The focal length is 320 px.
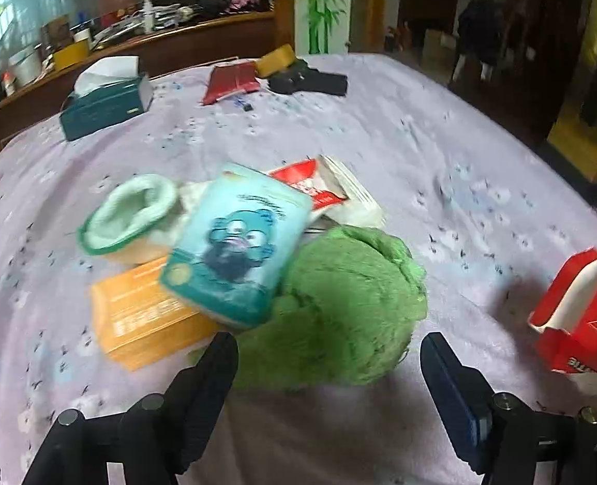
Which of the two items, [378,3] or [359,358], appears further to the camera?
[378,3]

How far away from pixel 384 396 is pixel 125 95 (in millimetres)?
485

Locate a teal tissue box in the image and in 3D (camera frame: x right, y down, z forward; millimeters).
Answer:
(105, 102), at (-292, -209, 377)

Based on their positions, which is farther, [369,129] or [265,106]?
[265,106]

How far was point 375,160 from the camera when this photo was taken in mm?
292

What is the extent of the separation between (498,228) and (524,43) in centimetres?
325.0

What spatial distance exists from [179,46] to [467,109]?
67.0 cm

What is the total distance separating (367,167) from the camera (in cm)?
28.2

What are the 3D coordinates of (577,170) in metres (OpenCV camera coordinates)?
(1.656, -0.460, 1.327)

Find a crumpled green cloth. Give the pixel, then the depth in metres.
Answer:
(348, 308), 0.130 metres

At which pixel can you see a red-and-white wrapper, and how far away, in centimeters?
(312, 184), 19.6 centimeters

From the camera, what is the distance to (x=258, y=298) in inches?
5.52

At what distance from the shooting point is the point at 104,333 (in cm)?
15.0

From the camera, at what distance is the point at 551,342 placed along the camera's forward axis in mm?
114

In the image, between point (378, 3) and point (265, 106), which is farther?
point (378, 3)

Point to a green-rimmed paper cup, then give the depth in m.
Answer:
[131, 215], 0.155 m

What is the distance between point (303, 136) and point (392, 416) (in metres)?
0.281

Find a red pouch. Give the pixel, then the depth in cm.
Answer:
[229,84], 43.6 cm

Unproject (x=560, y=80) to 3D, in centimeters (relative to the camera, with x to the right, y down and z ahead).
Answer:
(215.8, -142.4, 174.3)

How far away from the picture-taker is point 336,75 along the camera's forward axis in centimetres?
41.8

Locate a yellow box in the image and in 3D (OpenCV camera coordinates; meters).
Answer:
[275,60], at (-0.043, -0.296, 0.459)

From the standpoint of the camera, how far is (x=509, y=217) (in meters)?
0.229

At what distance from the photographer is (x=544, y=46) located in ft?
6.113
